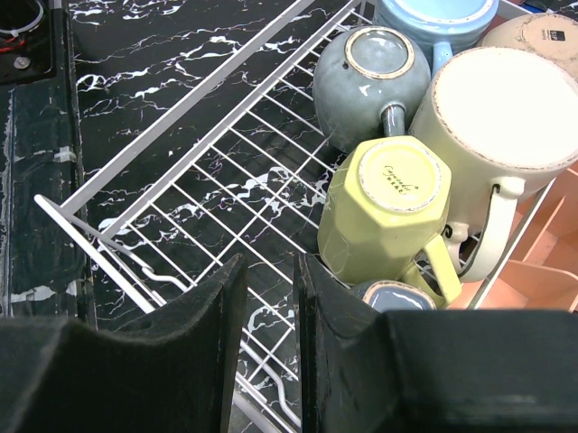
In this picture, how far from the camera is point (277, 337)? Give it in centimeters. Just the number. 31.8
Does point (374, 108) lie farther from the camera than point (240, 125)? No
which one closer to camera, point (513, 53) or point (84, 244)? point (84, 244)
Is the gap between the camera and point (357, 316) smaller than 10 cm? Yes
